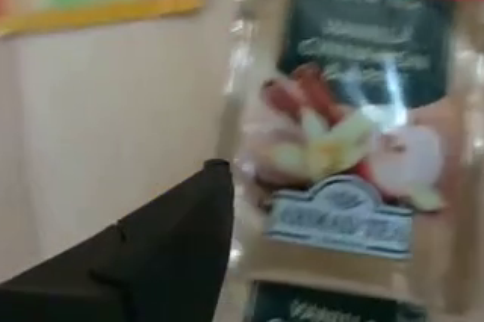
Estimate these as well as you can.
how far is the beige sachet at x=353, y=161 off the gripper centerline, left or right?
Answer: left by 0.2 cm
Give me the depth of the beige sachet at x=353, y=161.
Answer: 11.3 cm
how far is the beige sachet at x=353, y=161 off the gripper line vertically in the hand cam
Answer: up by 0.2 cm
